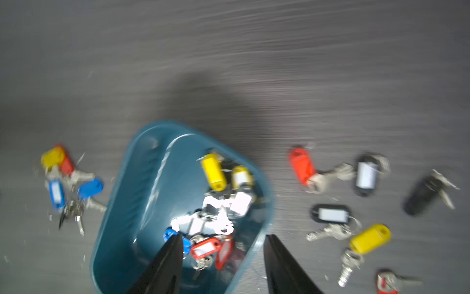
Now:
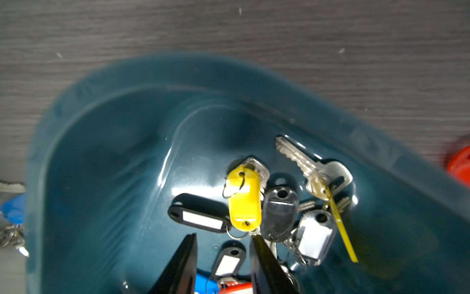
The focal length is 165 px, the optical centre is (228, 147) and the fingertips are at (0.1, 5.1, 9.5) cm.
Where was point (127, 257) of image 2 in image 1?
[141, 224]
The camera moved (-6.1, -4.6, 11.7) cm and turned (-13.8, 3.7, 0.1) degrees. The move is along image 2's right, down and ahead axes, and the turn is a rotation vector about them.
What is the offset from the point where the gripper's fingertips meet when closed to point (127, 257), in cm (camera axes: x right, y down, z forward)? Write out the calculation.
In image 1: (141, 224)
Lens distortion: small
Corrected for the turn = (141, 224) rotated by (13.8, -3.7, -0.1) degrees = (135, 182)
Disparity in y = 182 − 257 = -75 px
Pixels from centre = 182 − 147 = 35 px
Depth = (focal length × move down − pixels from centre × move ahead) / disparity = (165 × (-4.6) − 35 × 11.7) / (-75) = (-759 − 409.5) / (-75) = -1168.5 / (-75) = 15.6 cm
Right of the camera ≈ -9.6 cm
Down from the camera ≈ 9.7 cm
Offset = (right, down, depth) − fingertips = (-9.6, 9.7, 15.6) − (0.1, 5.1, 9.5) = (-9.7, 4.6, 6.1) cm
Would the fingertips close on that exact spot? no
